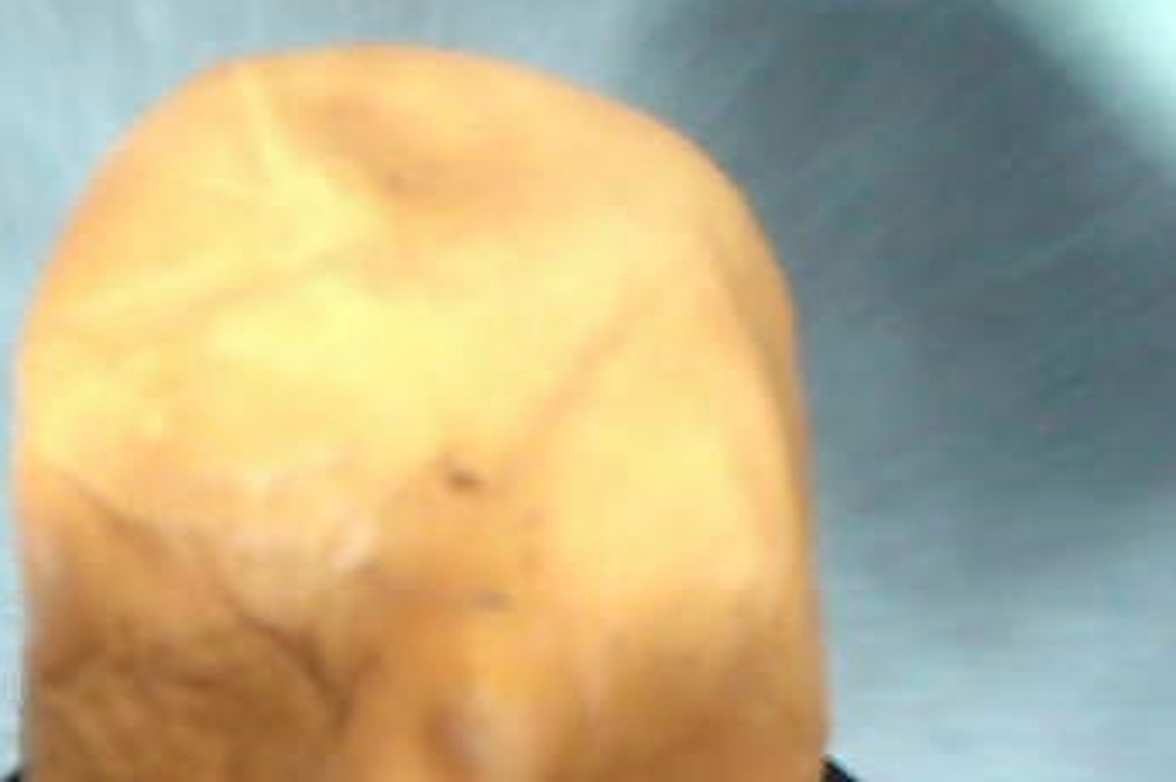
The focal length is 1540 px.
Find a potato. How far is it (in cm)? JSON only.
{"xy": [423, 694], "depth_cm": 7.2}
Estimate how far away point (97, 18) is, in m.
0.214
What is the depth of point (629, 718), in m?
0.075
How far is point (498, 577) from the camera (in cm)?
7.5
